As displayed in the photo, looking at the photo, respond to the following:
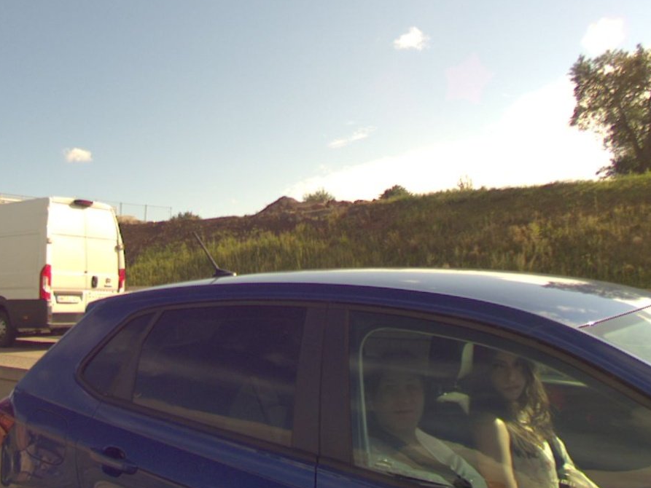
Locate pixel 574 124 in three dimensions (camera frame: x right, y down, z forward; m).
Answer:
(21.30, -10.24, 69.66)

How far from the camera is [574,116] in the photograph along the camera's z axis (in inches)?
2704

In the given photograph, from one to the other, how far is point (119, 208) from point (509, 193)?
4409 cm

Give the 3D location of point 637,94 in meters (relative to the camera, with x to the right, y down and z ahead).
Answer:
(23.48, -11.20, 62.08)

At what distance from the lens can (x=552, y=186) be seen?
51.9m

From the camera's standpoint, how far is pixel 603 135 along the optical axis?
67.8 metres

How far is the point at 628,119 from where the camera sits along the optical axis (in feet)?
226

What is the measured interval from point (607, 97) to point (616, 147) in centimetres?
550

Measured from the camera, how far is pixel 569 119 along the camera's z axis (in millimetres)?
69711

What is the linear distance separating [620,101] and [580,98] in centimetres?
703

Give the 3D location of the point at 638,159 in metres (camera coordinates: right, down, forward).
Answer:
(25.03, -6.74, 65.75)

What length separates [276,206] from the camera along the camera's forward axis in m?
64.4

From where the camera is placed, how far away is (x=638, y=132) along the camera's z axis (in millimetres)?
63715

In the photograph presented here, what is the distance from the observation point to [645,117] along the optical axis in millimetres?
63702

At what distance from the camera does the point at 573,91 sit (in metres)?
67.3
